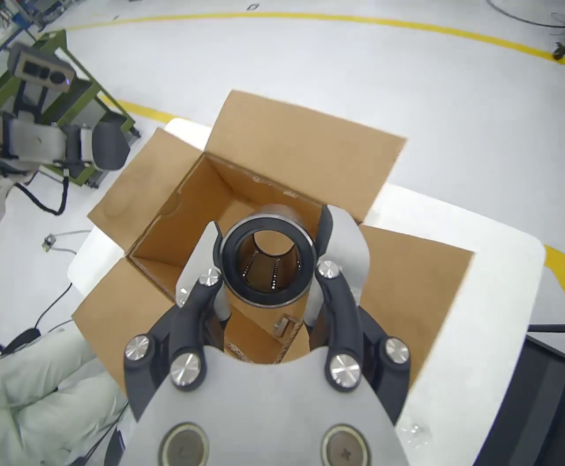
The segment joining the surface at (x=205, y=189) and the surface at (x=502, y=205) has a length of 1366 mm.
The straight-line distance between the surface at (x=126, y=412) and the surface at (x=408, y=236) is 982 mm.
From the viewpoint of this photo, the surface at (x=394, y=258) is 231 mm away.
